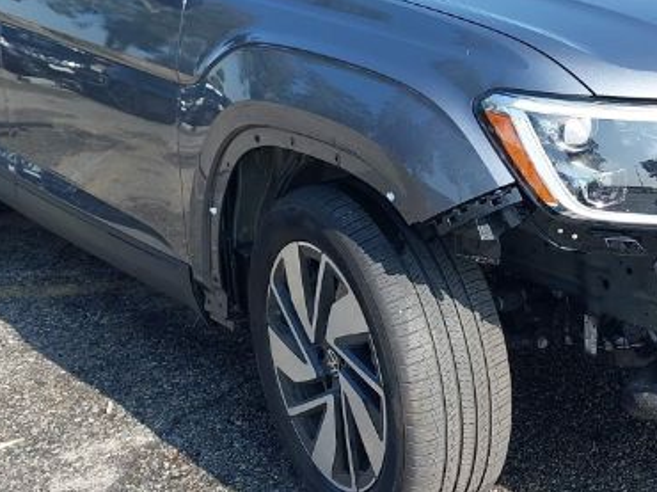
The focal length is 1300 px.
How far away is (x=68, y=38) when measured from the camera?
12.6 ft

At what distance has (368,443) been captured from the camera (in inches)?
120

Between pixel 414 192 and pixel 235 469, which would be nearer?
pixel 414 192

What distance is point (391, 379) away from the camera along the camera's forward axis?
2810 millimetres

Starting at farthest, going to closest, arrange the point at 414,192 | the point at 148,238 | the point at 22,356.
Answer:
the point at 22,356, the point at 148,238, the point at 414,192

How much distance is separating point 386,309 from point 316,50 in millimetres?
606

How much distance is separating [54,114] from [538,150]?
6.60ft

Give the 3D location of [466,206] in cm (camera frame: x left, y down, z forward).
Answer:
(-27, -8, 257)

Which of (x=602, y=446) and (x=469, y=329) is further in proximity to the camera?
(x=602, y=446)

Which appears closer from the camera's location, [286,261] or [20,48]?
[286,261]

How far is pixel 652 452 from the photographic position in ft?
11.3

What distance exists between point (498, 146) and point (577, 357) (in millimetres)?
1599

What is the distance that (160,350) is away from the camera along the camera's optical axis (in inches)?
175

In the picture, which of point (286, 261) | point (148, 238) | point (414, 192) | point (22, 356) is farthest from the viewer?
point (22, 356)

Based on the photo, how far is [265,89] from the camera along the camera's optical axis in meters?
3.03

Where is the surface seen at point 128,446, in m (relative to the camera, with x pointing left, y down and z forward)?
(0.56, 0.56, 3.81)

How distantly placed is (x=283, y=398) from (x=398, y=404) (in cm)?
60

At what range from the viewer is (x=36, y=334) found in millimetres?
4702

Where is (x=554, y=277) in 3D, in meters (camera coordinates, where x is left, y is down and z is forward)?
(-0.48, 0.07, 2.75)

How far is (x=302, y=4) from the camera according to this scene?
9.91 feet

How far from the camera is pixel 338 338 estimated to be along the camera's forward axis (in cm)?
304

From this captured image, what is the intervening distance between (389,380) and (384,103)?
1.96 ft

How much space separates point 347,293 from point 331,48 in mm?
554
